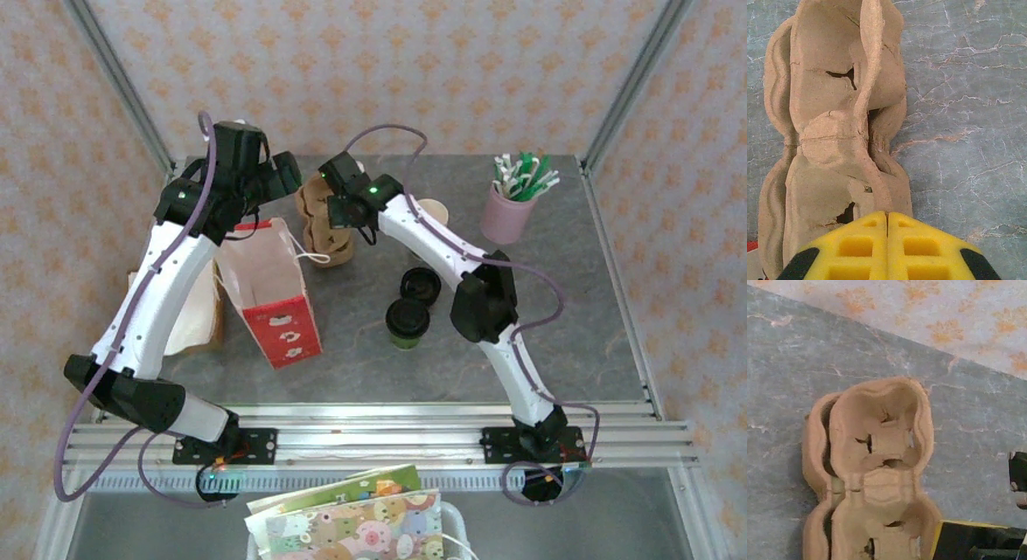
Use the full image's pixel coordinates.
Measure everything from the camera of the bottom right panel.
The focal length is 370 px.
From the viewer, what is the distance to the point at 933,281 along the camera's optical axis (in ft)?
1.660

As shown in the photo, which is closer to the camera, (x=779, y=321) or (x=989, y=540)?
(x=989, y=540)

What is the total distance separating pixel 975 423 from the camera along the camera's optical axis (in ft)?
1.887

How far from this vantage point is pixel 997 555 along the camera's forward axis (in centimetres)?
21.2

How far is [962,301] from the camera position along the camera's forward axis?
53.0cm

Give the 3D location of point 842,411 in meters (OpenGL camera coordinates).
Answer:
(-0.046, 0.009, -0.381)

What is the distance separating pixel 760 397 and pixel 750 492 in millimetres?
125

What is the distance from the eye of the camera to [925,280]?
0.505m

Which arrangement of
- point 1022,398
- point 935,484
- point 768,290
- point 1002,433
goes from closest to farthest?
point 935,484, point 768,290, point 1002,433, point 1022,398

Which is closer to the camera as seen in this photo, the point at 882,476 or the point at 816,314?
the point at 882,476

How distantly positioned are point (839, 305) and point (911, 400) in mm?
245

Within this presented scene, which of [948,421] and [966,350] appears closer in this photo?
[948,421]

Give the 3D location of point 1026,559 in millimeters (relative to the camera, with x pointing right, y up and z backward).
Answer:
(33, -33, -91)

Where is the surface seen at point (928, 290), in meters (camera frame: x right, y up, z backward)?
(0.056, 0.175, -0.519)

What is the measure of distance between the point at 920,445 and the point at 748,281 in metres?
0.364

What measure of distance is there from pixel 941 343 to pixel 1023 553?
0.535 m

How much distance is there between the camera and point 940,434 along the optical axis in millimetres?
543

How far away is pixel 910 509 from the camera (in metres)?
0.363

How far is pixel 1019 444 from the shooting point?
58.9 cm

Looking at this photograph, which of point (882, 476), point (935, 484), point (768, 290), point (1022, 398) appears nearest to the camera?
point (882, 476)

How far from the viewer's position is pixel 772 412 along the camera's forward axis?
46.2cm

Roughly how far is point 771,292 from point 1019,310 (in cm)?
35.3

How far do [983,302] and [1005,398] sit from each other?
16.6 cm
